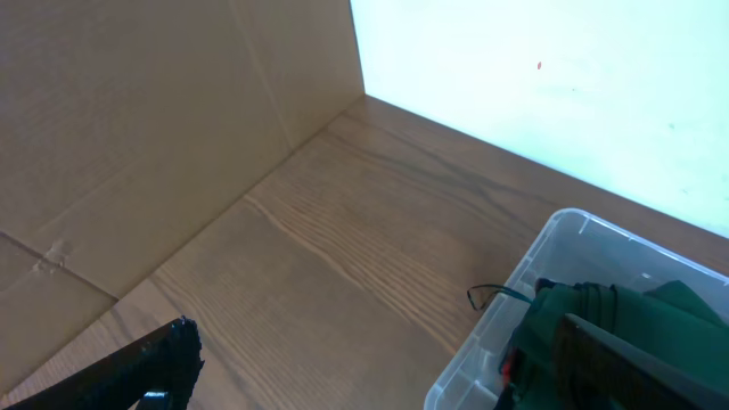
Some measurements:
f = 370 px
How far off is the white wall at x=547, y=80 from whoever took this picture? Roughly is fine. Tell me briefly.
The camera is 524 millimeters from the white wall at x=547, y=80.
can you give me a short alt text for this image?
A clear plastic bin holding dark green fabric sits on a wood-grain surface.
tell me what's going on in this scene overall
A gripper's dark fingers reach in from the bottom edge over a wood-grain surface. A clear plastic bin with dark green fabric inside sits at the lower right. Brown cardboard stands on the left and a bright, pale panel stands at the back.
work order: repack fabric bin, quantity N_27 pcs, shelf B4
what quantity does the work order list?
The work order lists a quantity of N_27 pcs.
Tell me the distance from the camera to the green garment at x=638, y=319. Roughly is fine. Tell me briefly.
I'd estimate 304 millimeters.
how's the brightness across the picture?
bright pale panel at the back, dimmer elsewhere
